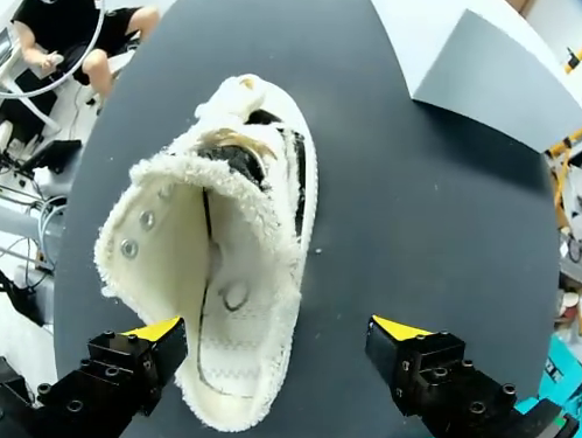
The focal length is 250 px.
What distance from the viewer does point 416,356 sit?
6.5cm

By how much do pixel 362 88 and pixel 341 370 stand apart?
0.908 feet

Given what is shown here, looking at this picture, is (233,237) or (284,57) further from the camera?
(284,57)

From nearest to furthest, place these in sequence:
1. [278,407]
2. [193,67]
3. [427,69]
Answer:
1. [278,407]
2. [427,69]
3. [193,67]

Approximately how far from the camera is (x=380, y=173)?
21.2 centimetres

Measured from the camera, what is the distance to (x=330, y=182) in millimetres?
207

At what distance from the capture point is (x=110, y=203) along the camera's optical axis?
19.6cm

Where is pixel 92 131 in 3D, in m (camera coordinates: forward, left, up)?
(0.219, 0.243, 0.115)

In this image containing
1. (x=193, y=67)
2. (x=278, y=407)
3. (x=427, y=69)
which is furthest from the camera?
(x=193, y=67)

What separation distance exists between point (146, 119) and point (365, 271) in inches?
10.50

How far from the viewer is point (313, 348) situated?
17.4cm

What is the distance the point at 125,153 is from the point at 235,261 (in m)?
0.168

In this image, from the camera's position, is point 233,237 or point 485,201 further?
point 485,201

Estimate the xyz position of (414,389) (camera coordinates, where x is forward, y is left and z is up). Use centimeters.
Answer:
(6.0, -4.2, -5.5)

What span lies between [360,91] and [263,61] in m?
0.116

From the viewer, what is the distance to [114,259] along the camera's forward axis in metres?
0.097

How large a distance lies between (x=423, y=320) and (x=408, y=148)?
0.163 meters

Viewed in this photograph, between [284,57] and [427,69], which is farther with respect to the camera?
[284,57]

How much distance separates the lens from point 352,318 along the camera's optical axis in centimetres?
18.1

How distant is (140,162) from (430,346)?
26.2cm

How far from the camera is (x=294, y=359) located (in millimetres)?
172

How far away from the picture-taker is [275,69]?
239 millimetres

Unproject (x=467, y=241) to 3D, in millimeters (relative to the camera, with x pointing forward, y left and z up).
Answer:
(200, -176, -19)
